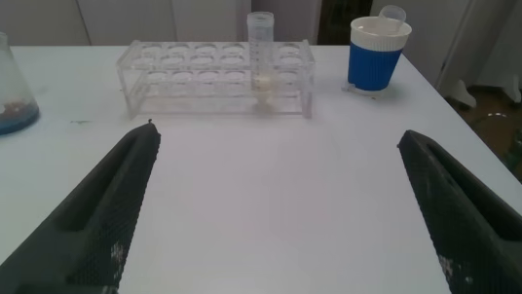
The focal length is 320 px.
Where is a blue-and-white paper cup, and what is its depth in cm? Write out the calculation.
Position in the image: (379, 34)
Edge pixels: (354, 90), (385, 17)
Size in pixels = sqrt((385 - 354)^2 + (90 - 17)^2) = 79 px
True size: about 10.5 cm
Distance from the camera = focal length * true size / size in pixels = 320 * 10.5 / 79 = 42.5 cm
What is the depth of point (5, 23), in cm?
119.6
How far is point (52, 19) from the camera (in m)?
1.283
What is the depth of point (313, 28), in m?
1.206
